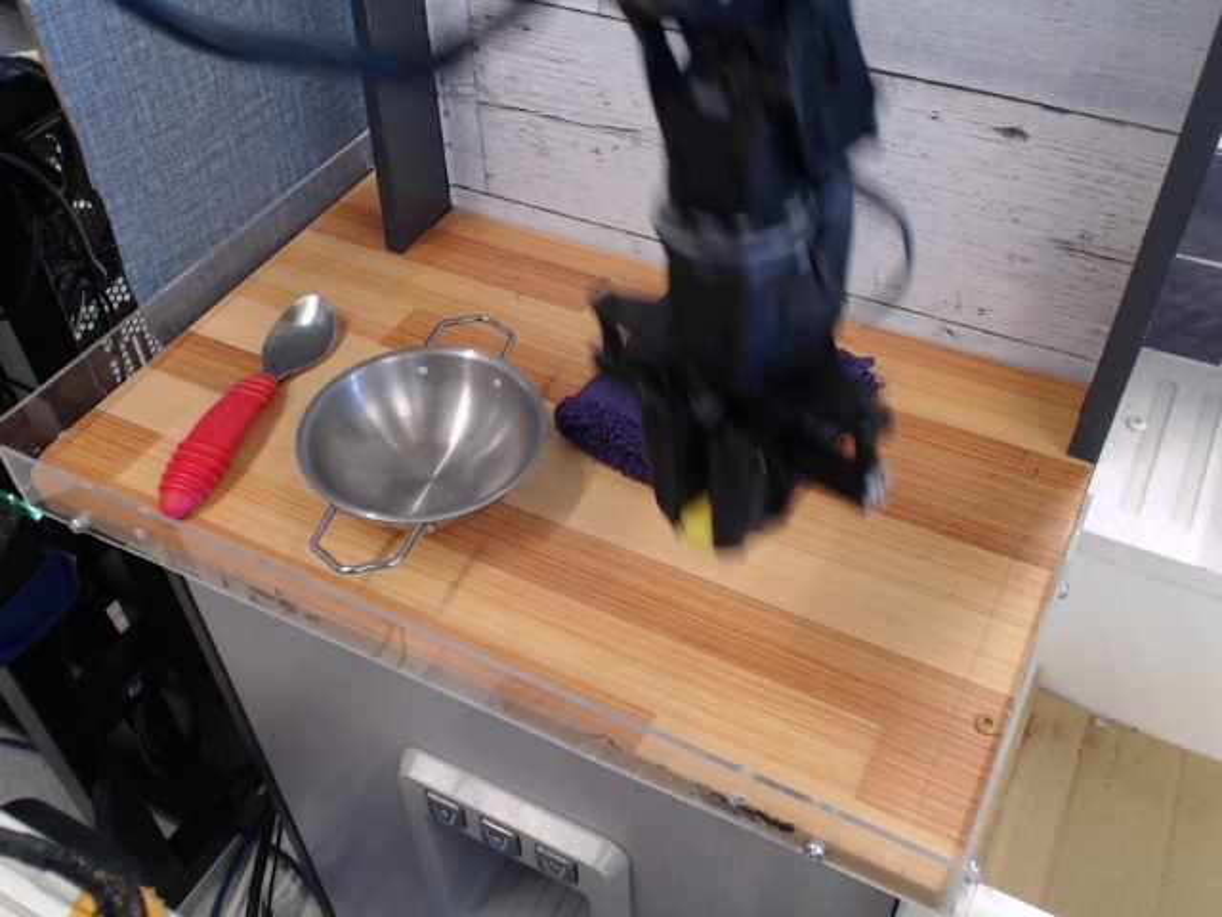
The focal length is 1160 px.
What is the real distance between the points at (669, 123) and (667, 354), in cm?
6.9
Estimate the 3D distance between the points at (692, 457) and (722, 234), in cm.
8.9
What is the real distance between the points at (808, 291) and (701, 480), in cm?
7.6
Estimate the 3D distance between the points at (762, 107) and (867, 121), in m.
0.041
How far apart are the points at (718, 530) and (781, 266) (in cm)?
8.6
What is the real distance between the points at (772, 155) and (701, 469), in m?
0.115
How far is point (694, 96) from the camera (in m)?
0.271
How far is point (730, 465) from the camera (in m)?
0.325
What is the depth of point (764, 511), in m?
0.355
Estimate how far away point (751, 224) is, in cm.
28.1
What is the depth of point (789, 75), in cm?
25.5
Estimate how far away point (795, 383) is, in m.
0.311
